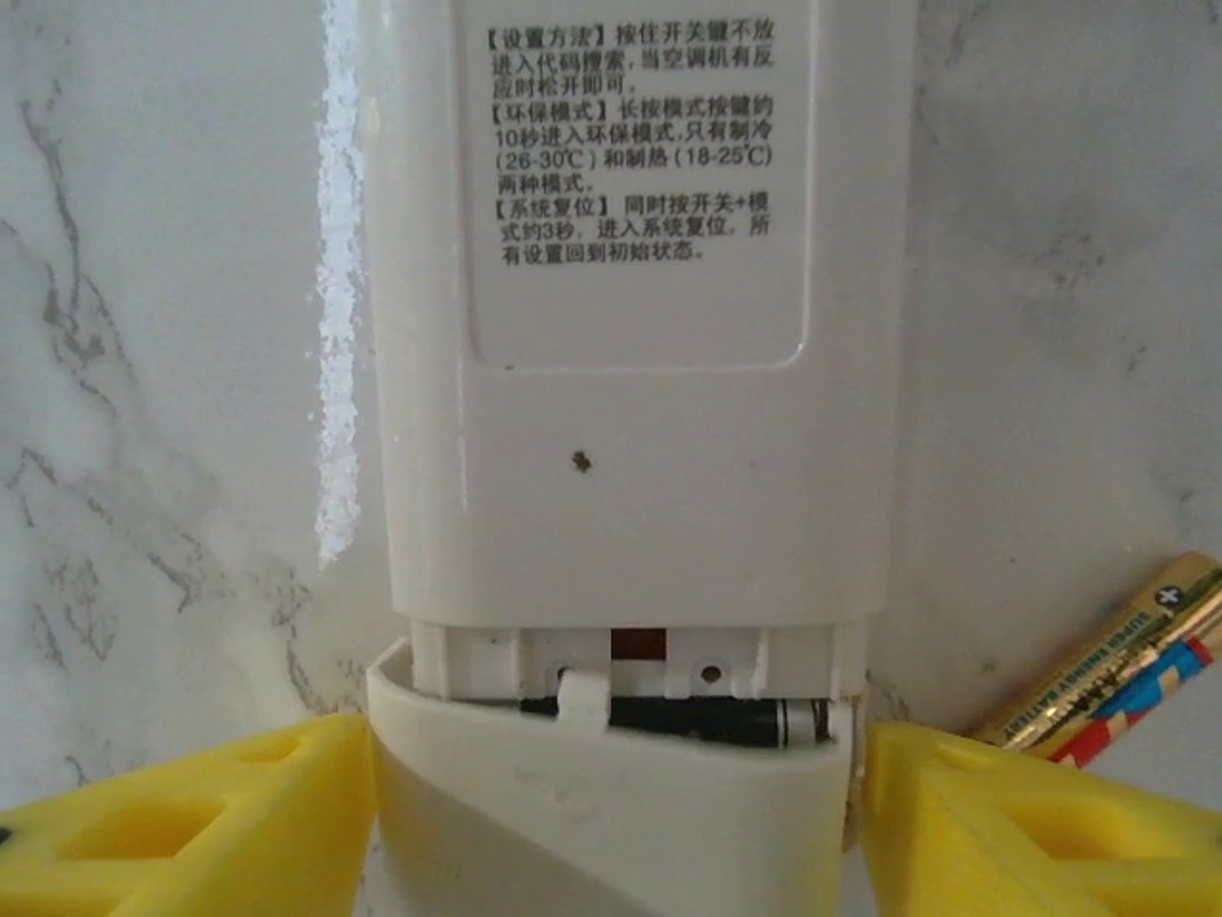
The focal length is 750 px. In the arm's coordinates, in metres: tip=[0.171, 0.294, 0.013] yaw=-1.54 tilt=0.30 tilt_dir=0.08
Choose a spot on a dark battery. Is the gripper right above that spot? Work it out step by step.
Dark battery: at (716, 723)
Going straight down, the gripper lands at: (615, 755)
Offset right in the image ~ 0.011 m
Offset up in the image ~ 0.010 m
Image right, in the arm's axes = (cos(yaw), sin(yaw)) = (cos(-1.54), sin(-1.54)) = (0.031, -1.000)
Image up, in the arm's axes = (-sin(yaw), cos(yaw)) = (1.000, 0.031)
Move = offset right * image right + offset up * image up = 0.011 * (0.031, -1.000) + 0.010 * (1.000, 0.031) = (0.010, -0.011) m
New position = tip + move = (0.171, 0.294) + (0.010, -0.011) = (0.181, 0.283) m
Distance to move = sqrt(0.010**2 + (-0.011)**2) = 0.015 m
Lined up (within 0.02 m)? 0.015 < 0.02, so yes
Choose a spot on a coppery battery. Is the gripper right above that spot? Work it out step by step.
Coppery battery: at (1108, 660)
Going straight down, the gripper lands at: (615, 755)
Offset right in the image ~ 0.056 m
Offset up in the image ~ 0.014 m
Image right, in the arm's axes = (cos(yaw), sin(yaw)) = (cos(-1.54), sin(-1.54)) = (0.031, -1.000)
Image up, in the arm's axes = (-sin(yaw), cos(yaw)) = (1.000, 0.031)
Move = offset right * image right + offset up * image up = 0.056 * (0.031, -1.000) + 0.014 * (1.000, 0.031) = (0.016, -0.056) m
New position = tip + move = (0.171, 0.294) + (0.016, -0.056) = (0.187, 0.238) m
Distance to move = sqrt(0.016**2 + (-0.056)**2) = 0.058 m
Lined up (within 0.02 m)? 0.058 >= 0.02, so no
